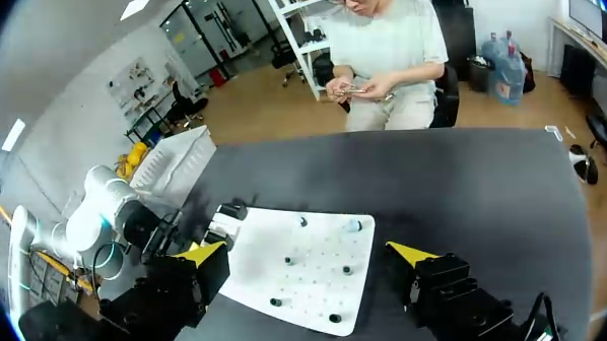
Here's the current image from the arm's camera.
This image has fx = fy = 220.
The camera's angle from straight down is 48°.
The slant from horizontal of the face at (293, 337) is 0°.
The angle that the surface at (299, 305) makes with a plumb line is 89°.
